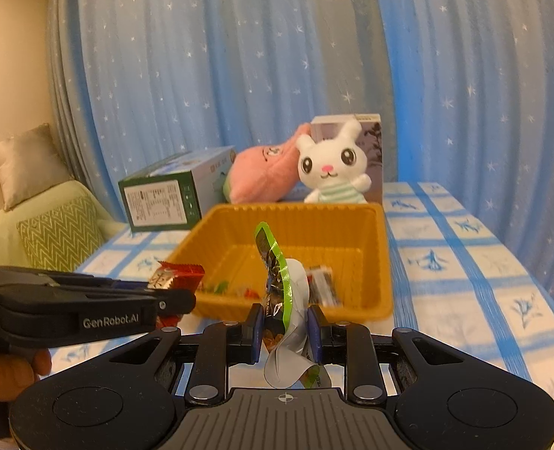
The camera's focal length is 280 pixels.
So how far away from us is the surface at 221,303 in this picture in centimeters? Round it.

27 centimeters

Camera distance of the green-edged dark snack packet @ 277,281 in centimeters? Round it.

14 centimeters

Please determine how far apart the green-edged dark snack packet @ 277,281 and the blue-and-white checked cloth @ 473,270 are. Use centimeters. Round it.

34 centimeters

depth check: the surface at 139,27 vs the blue-and-white checked cloth @ 473,270, which is farther

The surface at 139,27

As seen in the photo, which lies farther from the camera: the surface at 63,292 or the surface at 64,358?

The surface at 64,358

Determine whether the surface at 445,162 or the surface at 103,95 is closer to the camera.

The surface at 445,162

Along the viewing direction, how far away is the surface at 386,123 in centimeters? Round it.

64 centimeters

